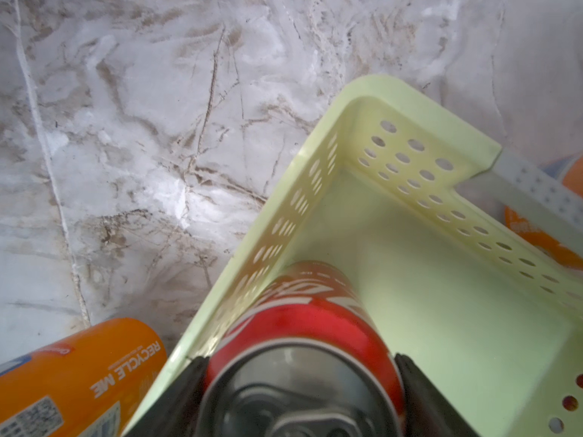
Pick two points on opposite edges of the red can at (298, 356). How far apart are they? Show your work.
Actual span ≈ 5.3 cm
Endpoints: (211, 356), (391, 356)
Apparent span = 391 - 211 = 180 px
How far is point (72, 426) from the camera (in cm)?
11.0
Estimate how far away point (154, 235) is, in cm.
18.9
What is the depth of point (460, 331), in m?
0.17
